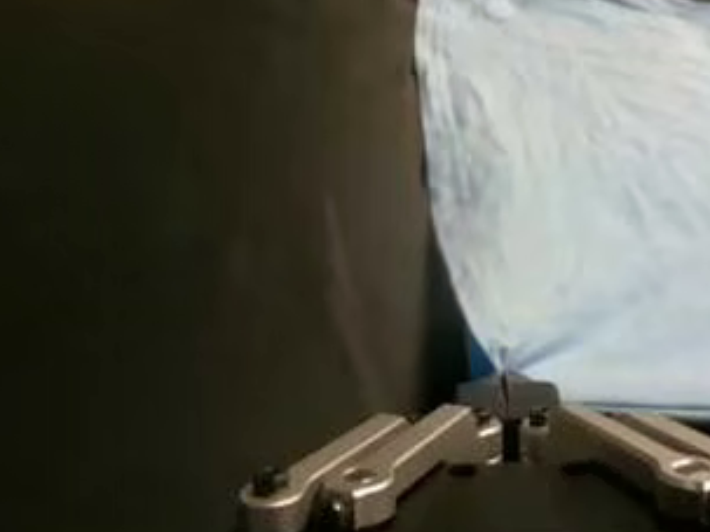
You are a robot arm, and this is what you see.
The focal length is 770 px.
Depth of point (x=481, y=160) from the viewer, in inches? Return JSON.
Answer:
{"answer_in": 14.3}
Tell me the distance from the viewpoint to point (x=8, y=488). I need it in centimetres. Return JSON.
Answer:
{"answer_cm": 23.1}
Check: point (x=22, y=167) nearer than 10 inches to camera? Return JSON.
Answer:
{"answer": false}
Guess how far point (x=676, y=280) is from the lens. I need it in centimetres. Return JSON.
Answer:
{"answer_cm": 30.5}
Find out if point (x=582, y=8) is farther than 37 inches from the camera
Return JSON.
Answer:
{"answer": false}
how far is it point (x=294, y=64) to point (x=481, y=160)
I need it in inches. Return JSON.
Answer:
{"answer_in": 5.3}
